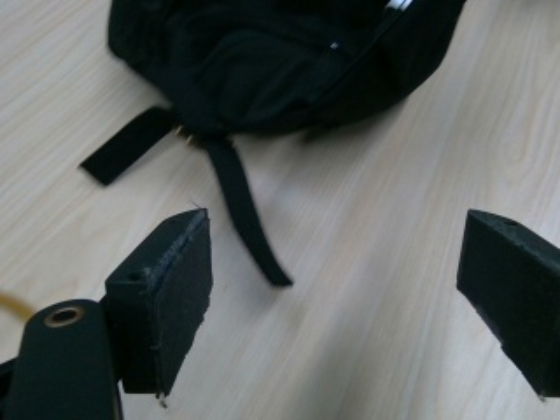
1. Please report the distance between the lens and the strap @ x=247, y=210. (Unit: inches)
6.3 inches
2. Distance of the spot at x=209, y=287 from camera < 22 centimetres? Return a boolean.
true
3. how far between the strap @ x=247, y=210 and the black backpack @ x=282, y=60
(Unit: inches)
4.4 inches
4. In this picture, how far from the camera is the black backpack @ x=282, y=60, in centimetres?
22.6 centimetres
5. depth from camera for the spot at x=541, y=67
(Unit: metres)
0.224 metres
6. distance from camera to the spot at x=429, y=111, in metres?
0.215 metres
